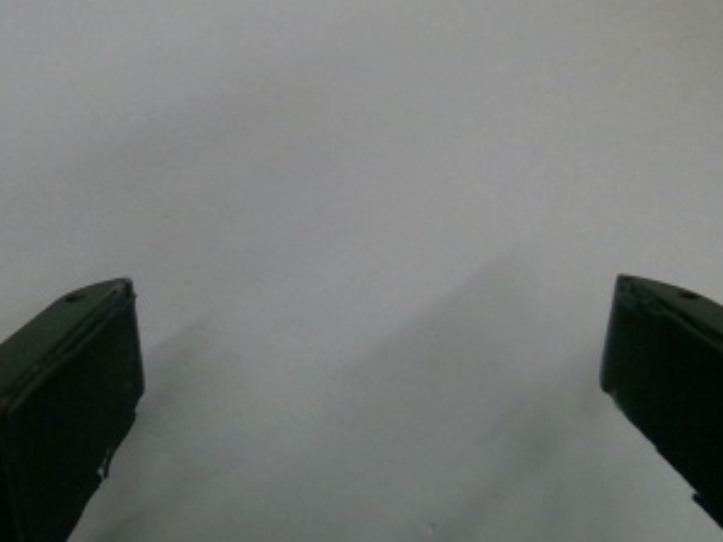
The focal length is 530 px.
How far off is the surface at (x=356, y=301) from whoever took this picture in cm? Reply in plain English. The surface at (x=356, y=301) lies at roughly 12.0 cm from the camera.
Where along the depth axis is the surface at (x=417, y=56), counting from the camera in cm? Reply in plain English. Seen from the camera, the surface at (x=417, y=56) lies at a depth of 15.6 cm.
Check whether the surface at (x=339, y=383) lies at a greater depth than the surface at (x=714, y=204). no
Find the depth of the surface at (x=228, y=180). I need it in cm. Reply in plain English. The surface at (x=228, y=180) is at a depth of 12.9 cm.
